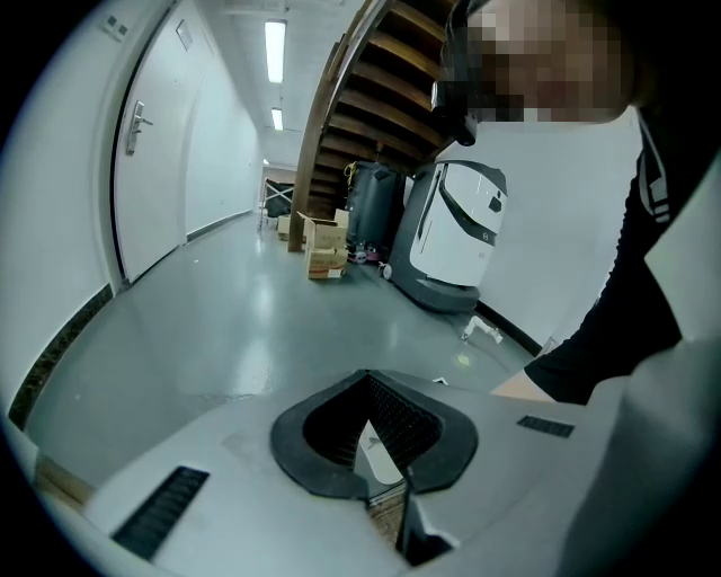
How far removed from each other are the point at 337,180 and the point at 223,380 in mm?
2474

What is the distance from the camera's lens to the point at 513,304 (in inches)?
42.61

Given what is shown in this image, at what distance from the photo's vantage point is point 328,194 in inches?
96.45

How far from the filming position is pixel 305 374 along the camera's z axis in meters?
0.545

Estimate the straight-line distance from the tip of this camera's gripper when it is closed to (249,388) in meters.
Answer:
0.564

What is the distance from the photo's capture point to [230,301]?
778 millimetres

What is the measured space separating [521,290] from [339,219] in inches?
63.02

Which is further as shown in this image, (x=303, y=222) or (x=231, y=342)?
(x=303, y=222)

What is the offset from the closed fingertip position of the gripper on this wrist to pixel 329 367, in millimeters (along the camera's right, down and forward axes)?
(-138, 251, 487)

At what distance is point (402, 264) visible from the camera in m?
1.322

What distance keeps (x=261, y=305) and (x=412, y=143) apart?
2.203 m

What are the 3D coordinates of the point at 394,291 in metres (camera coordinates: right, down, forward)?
(0.254, 0.033, 1.380)

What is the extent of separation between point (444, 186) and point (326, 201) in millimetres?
2122

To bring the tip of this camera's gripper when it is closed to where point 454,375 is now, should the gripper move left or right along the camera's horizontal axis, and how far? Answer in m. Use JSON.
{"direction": "right", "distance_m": 0.403}

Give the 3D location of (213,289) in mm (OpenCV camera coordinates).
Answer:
(-902, 11, 823)

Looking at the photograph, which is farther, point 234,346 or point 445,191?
point 445,191

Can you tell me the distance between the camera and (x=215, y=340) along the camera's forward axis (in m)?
0.541

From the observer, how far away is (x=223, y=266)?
1097 millimetres

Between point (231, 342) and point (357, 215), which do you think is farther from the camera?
point (357, 215)

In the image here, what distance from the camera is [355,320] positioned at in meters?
0.911

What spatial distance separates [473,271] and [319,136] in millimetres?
1773

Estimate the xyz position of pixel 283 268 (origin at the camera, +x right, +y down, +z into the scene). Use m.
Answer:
(-0.659, -0.151, 1.307)

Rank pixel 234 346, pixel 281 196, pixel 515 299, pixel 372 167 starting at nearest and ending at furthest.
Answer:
1. pixel 234 346
2. pixel 515 299
3. pixel 372 167
4. pixel 281 196

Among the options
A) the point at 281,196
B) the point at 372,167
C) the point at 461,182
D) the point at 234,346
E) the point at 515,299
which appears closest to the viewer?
the point at 234,346

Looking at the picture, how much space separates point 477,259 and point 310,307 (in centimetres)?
113.5

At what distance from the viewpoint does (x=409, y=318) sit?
3.422 feet

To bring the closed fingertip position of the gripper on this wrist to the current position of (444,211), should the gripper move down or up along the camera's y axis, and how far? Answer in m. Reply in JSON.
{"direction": "up", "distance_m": 0.549}
